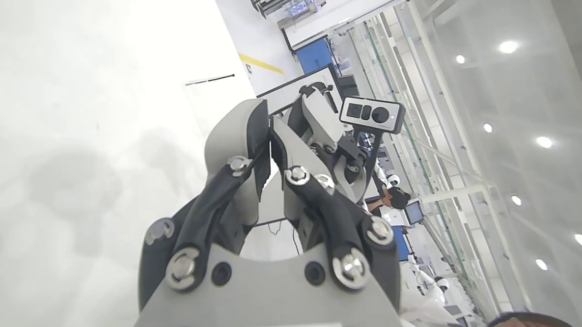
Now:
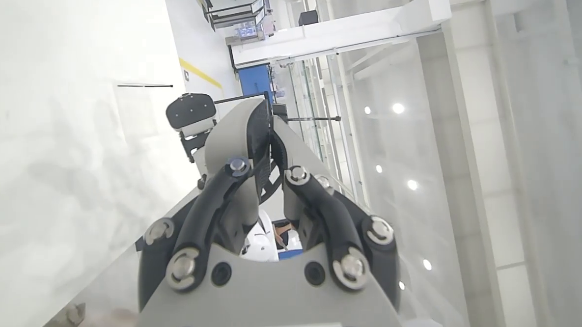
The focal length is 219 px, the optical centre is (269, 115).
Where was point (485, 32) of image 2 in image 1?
out of view
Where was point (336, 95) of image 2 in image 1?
[414, 50]
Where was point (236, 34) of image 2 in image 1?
[287, 15]
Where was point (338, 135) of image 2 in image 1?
[424, 96]
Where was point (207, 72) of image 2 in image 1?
[267, 60]
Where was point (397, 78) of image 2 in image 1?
[499, 10]
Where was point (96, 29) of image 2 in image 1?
[155, 34]
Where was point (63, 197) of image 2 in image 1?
[157, 196]
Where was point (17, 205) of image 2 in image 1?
[117, 209]
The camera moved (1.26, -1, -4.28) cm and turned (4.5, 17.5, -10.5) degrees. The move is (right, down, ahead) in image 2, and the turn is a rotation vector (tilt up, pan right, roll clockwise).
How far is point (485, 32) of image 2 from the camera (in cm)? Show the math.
Match in image 1: out of view, so can't triangulate
Estimated depth ≈ 248.5 cm
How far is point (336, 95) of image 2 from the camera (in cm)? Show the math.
Match in image 1: (414, 50)
Lens distortion: small
With the camera's turn undone = (414, 50) rotated by (-4.5, -17.5, 10.5) degrees = (337, 94)
Shift in x = 337 - 336 = 1 px, too small to triangulate
Estimated depth ≈ 510.4 cm
